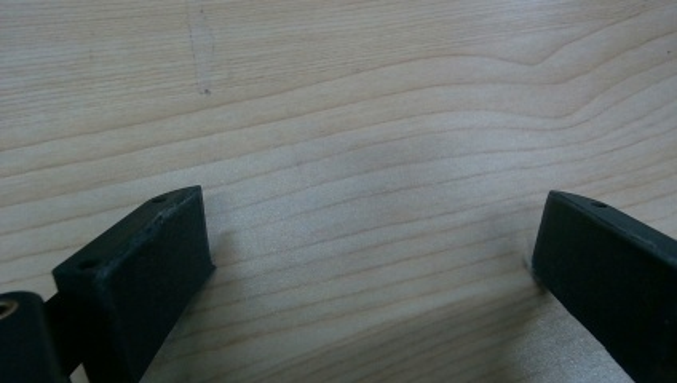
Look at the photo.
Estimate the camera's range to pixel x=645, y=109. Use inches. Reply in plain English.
The photo places pixel x=645, y=109 at a depth of 4.9 in.

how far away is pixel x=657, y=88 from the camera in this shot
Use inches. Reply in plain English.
As far as I can tell, pixel x=657, y=88 is 5.0 in from the camera.

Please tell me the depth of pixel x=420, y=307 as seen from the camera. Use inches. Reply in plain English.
The range from the camera to pixel x=420, y=307 is 3.7 in.

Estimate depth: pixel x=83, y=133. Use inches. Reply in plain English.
Seen from the camera, pixel x=83, y=133 lies at a depth of 4.6 in.

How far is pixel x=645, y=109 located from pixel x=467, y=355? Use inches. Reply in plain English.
Taking depth into account, pixel x=645, y=109 and pixel x=467, y=355 are 4.4 in apart.

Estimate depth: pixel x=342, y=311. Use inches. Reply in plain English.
In camera coordinates, pixel x=342, y=311 has a depth of 3.7 in.

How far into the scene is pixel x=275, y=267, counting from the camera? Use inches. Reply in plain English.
As far as I can tell, pixel x=275, y=267 is 3.9 in from the camera.

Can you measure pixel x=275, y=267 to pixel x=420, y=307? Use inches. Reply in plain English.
The real-world distance between pixel x=275, y=267 and pixel x=420, y=307 is approximately 1.7 in.

